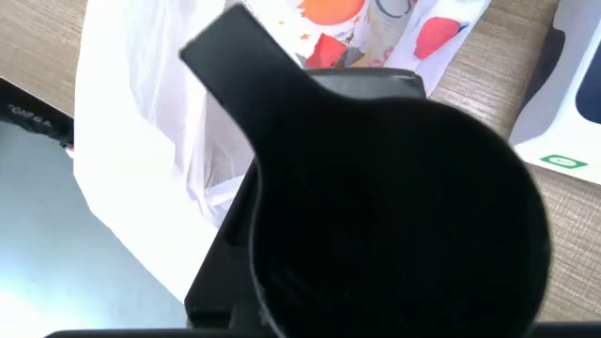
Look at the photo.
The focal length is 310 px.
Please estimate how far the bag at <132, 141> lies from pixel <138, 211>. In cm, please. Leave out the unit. 4.0
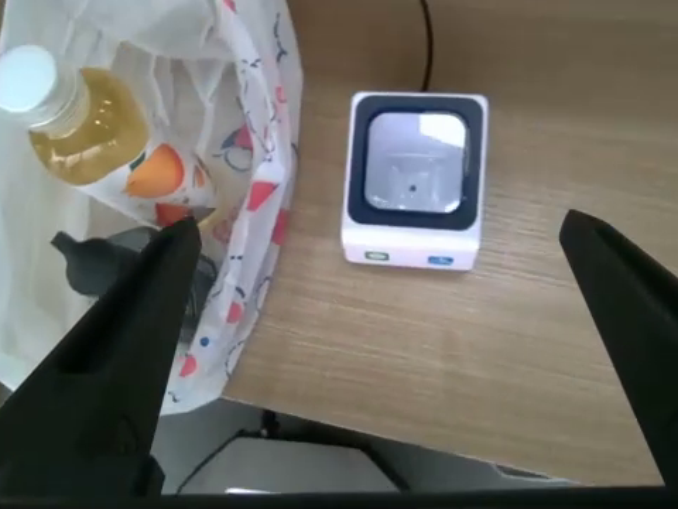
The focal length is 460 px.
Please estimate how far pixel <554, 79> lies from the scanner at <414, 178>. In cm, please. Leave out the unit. 16.7
